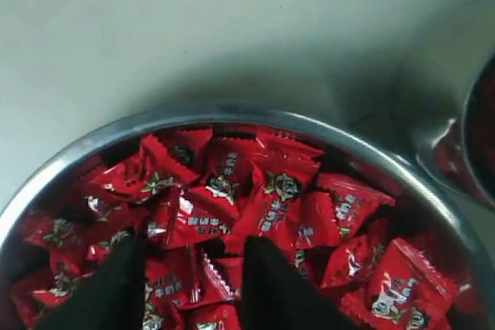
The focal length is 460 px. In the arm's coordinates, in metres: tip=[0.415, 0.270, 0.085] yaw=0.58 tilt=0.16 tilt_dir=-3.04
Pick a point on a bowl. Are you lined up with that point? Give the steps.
Bowl: pixel (456, 254)
Spot straight below the gripper: (219, 171)
Gap right in the image ≈ 0.095 m
Gap up in the image ≈ -0.023 m
Image right, in the arm's axes = (cos(yaw), sin(yaw)) = (cos(0.58), sin(0.58)) = (0.836, 0.548)
Image up, in the arm's axes = (-sin(yaw), cos(yaw)) = (-0.548, 0.836)
Move = gap right × image right + gap up × image up = 0.095 × (0.836, 0.548) + (-0.023) × (-0.548, 0.836) = (0.092, 0.033) m
Goal = tip + move = (0.415, 0.270) + (0.092, 0.033) = (0.507, 0.303) m
Length of the move = √(0.092² + 0.033²) = 0.098 m
Lined up (within 0.02 m)? 0.098 ≥ 0.02, so no
